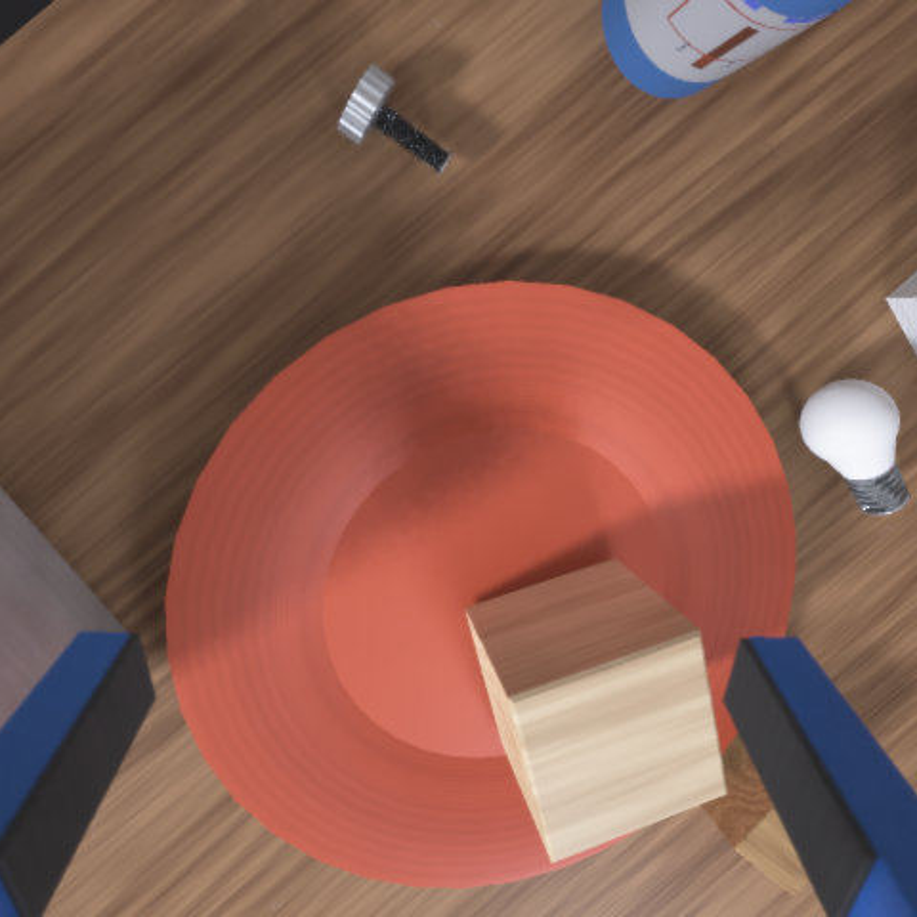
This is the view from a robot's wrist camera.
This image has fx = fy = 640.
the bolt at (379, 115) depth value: 173 millimetres
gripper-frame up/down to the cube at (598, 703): 57 millimetres down
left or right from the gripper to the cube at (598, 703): right
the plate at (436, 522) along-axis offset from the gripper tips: 101 millimetres
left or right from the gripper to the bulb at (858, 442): right
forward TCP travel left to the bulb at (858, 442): 110 millimetres
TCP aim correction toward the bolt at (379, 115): 17 millimetres left; 82 millimetres up
